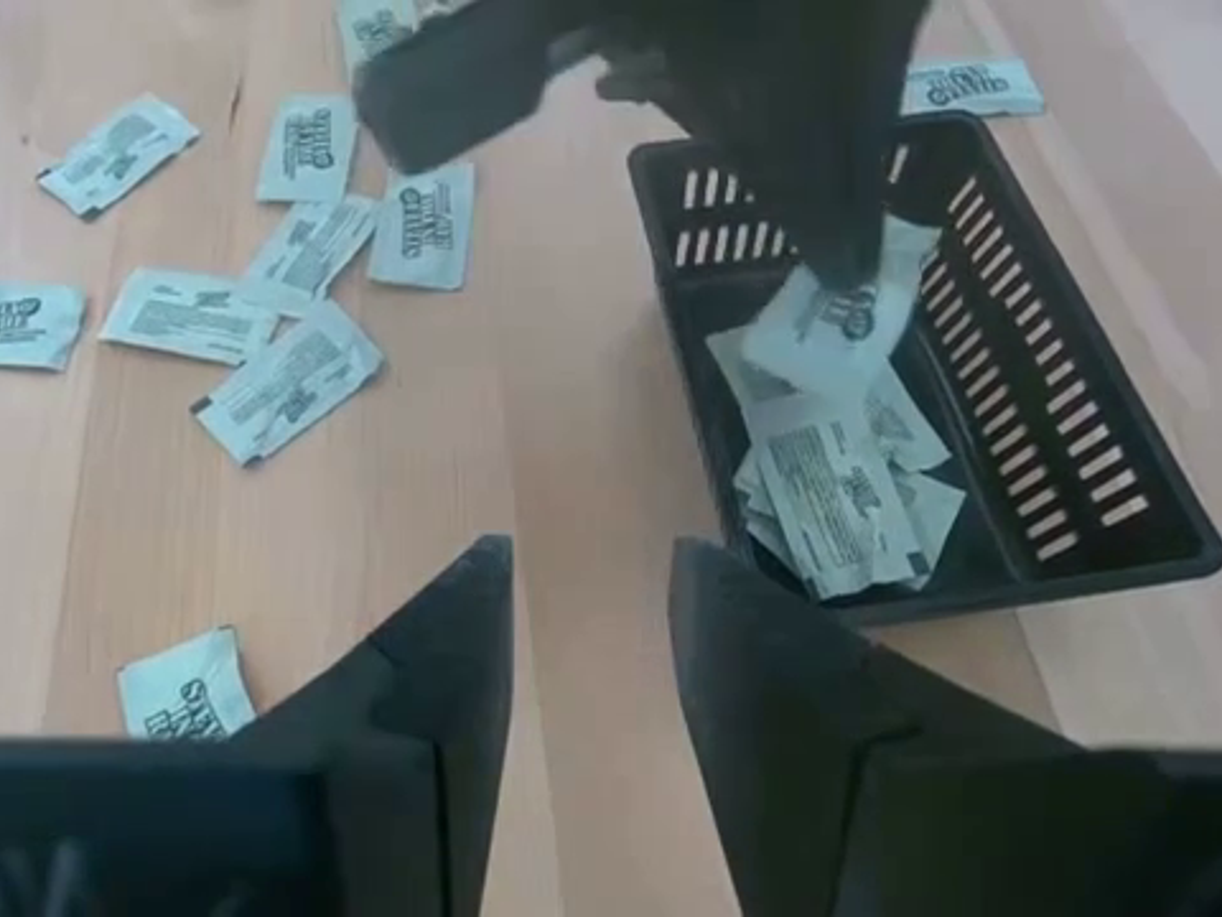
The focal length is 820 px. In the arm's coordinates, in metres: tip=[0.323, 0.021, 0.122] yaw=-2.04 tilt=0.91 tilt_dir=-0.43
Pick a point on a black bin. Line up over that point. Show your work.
Black bin: at (1083, 523)
Where the gripper would land: (574, 785)
Offset right in the image ≈ 0.141 m
Offset up in the image ≈ 0.062 m
Image right, in the arm's axes = (cos(yaw), sin(yaw)) = (cos(-2.04), sin(-2.04)) = (-0.452, -0.892)
Image up, in the arm's axes = (-sin(yaw), cos(yaw)) = (0.892, -0.452)
Move = offset right × image right + offset up × image up = 0.141 × (-0.452, -0.892) + 0.062 × (0.892, -0.452) = (-0.008, -0.154) m
Goal = tip + move = (0.323, 0.021) + (-0.008, -0.154) = (0.315, -0.133) m
Length of the move = √((-0.008)² + (-0.154)²) = 0.154 m
Lined up already (within 0.02 m)? 0.154 ≥ 0.02, so no
